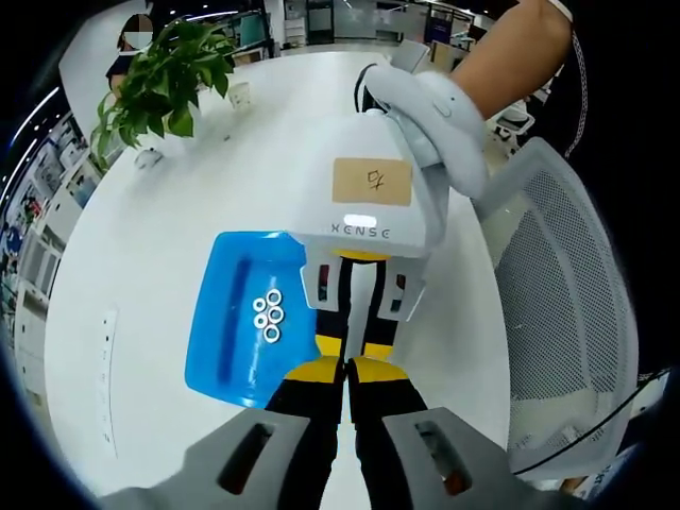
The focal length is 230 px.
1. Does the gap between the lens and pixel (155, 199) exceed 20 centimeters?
Yes
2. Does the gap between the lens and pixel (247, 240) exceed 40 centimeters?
No
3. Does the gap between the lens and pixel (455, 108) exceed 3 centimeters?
Yes
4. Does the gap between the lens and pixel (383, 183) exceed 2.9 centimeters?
Yes
